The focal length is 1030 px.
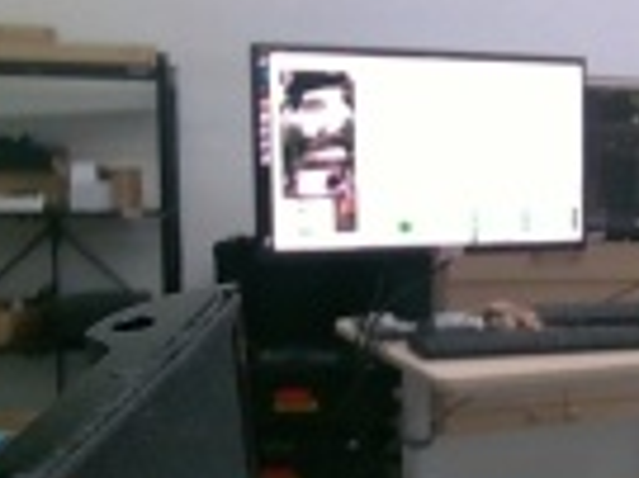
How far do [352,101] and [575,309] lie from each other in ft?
1.982

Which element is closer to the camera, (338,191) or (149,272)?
(338,191)

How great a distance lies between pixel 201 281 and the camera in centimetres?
326.7

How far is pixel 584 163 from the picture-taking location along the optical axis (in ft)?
6.312

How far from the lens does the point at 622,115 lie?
1979 millimetres

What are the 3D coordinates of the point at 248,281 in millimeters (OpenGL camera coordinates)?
(-190, -127, -3132)

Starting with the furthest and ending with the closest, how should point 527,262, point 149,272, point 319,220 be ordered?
point 149,272, point 527,262, point 319,220

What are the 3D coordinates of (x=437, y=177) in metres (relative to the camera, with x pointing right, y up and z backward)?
(0.217, 0.111, -1.861)

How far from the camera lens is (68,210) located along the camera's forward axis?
118.34 inches

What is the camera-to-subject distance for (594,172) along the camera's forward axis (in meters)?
1.985

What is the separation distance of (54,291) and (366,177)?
5.656ft

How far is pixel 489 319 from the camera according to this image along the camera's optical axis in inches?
75.01

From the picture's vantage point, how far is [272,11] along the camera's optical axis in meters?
3.231

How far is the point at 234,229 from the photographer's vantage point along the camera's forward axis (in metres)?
3.247

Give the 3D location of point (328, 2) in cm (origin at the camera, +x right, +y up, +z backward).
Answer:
(4.5, 71.6, -323.2)

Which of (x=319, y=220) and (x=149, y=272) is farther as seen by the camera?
(x=149, y=272)

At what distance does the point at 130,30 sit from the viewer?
3.229m

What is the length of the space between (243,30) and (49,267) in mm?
915

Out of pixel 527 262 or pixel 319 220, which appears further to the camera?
pixel 527 262

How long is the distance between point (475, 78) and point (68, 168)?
1509 millimetres

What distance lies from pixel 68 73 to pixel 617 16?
165.2cm

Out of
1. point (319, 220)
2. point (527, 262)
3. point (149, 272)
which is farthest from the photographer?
point (149, 272)

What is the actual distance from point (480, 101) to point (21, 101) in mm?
1818
